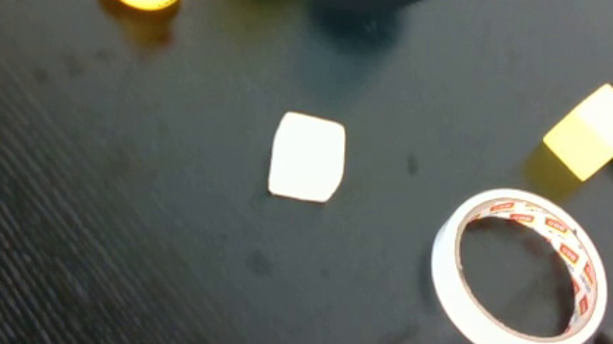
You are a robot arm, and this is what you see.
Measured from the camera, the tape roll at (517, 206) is 47.8 centimeters away.
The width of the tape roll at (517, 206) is 9.2 centimeters.
